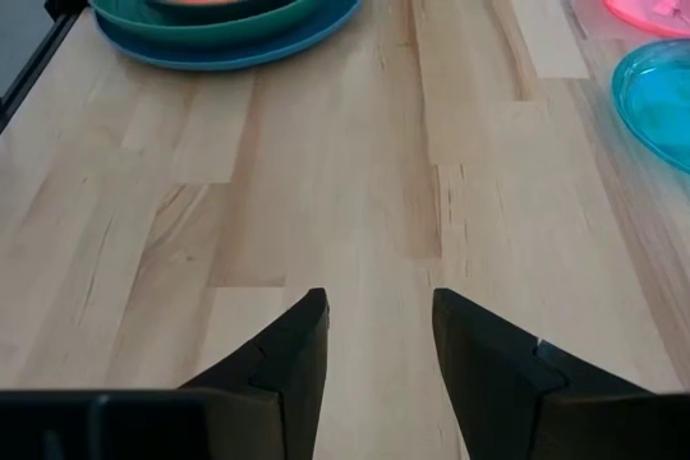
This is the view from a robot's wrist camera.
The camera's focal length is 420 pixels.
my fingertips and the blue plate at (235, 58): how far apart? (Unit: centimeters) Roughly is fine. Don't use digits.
Thirty centimetres
